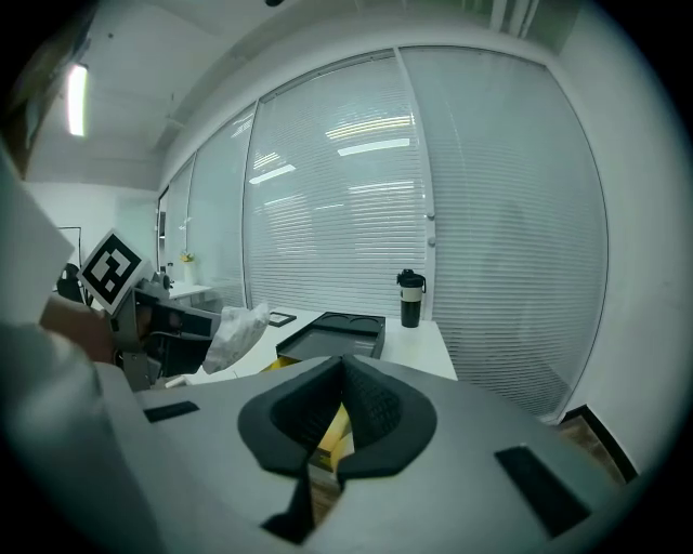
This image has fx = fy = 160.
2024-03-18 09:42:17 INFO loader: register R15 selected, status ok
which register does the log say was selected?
R15

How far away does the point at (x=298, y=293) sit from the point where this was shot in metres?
0.822

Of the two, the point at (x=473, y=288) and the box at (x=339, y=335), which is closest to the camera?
box at (x=339, y=335)

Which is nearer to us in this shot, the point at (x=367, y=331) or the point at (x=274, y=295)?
point at (x=367, y=331)

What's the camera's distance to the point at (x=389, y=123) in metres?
0.581

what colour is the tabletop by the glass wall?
the tabletop is white.

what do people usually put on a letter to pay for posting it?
a postage stamp

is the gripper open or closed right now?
looks partly open

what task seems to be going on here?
it looks like someone is using hand-held grippers to handle things at a table, maybe a crumpled white item and a tray.

